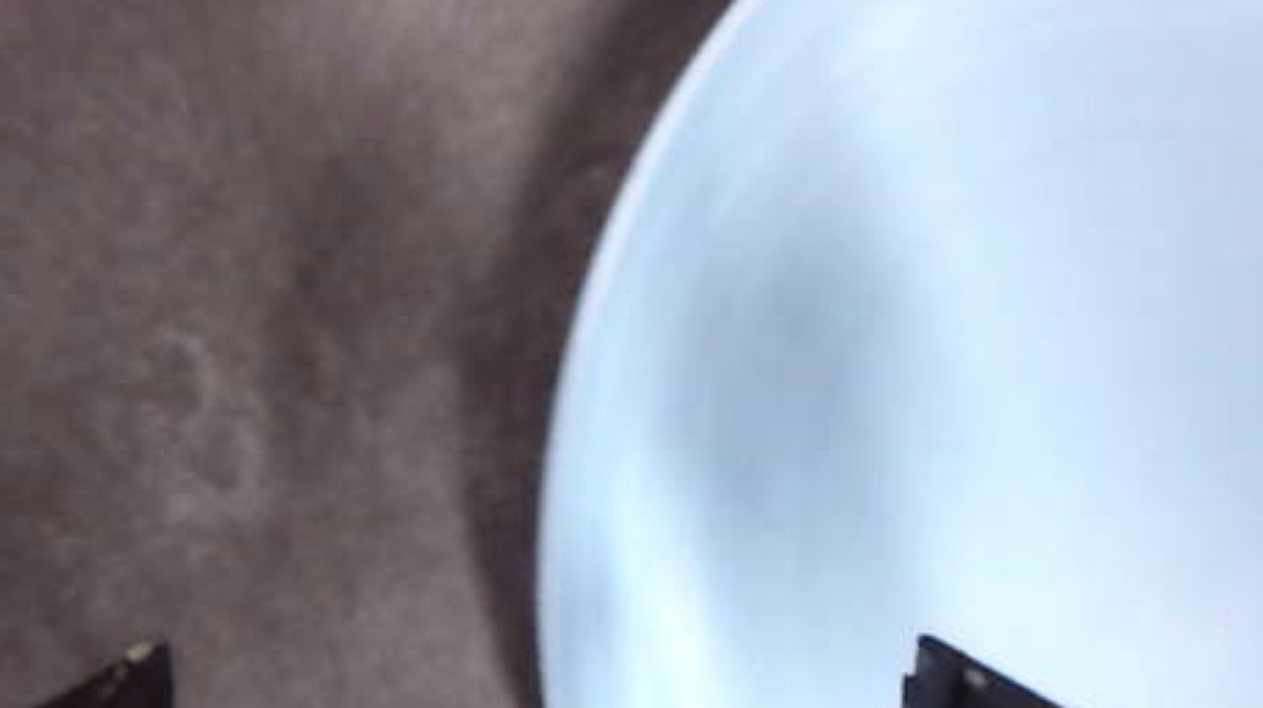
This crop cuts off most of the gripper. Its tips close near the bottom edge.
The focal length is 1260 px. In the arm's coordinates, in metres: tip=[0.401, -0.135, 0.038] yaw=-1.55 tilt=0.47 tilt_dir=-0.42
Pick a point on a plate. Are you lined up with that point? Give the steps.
Plate: at (1020, 317)
Going straight down, the gripper lands at: (529, 677)
Gap right in the picture: about 0.072 m
Gap up in the picture: about 0.044 m
Picture right, in the arm's axes = (cos(yaw), sin(yaw)) = (cos(-1.55), sin(-1.55)) = (0.021, -1.000)
Picture up, in the arm's axes = (-sin(yaw), cos(yaw)) = (1.000, 0.021)
Move = gap right * picture right + gap up * picture up = 0.072 * (0.021, -1.000) + 0.044 * (1.000, 0.021) = (0.046, -0.071) m
Target = tip + move = (0.401, -0.135) + (0.046, -0.071) = (0.447, -0.206) m
Length of the move = sqrt(0.046^2 + (-0.071)^2) = 0.085 m
Lined up (within 0.02 m)? 0.085 >= 0.02, so no
